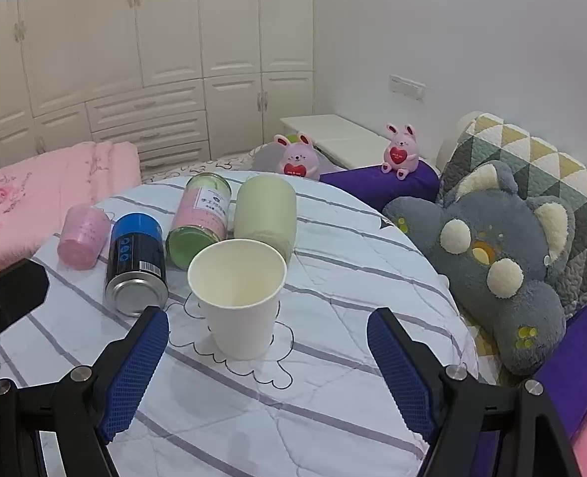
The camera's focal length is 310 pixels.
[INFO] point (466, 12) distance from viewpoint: 78.3 cm
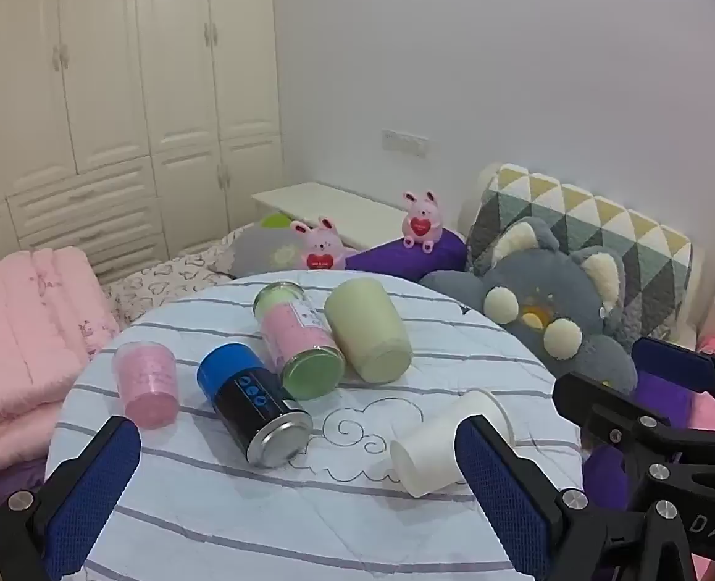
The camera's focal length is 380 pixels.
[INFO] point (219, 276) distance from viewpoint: 144.5 cm
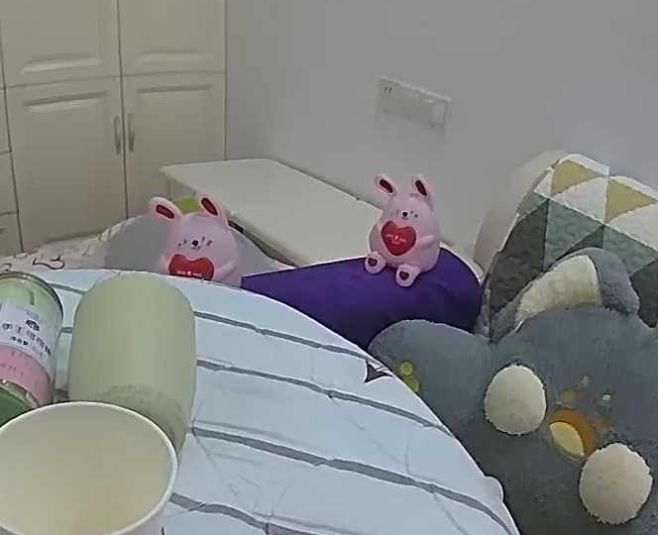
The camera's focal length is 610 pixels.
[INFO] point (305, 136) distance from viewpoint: 184.4 cm
